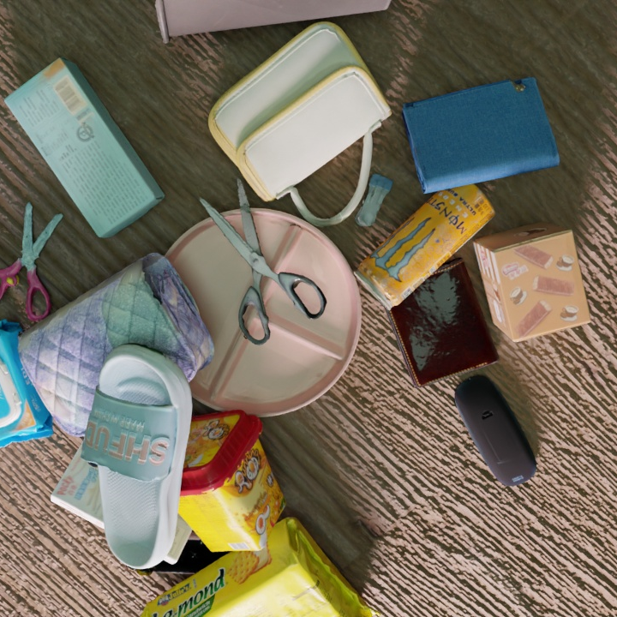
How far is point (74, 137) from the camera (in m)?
0.790
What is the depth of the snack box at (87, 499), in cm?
88.1
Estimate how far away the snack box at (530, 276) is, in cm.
79.0
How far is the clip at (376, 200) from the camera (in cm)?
82.2
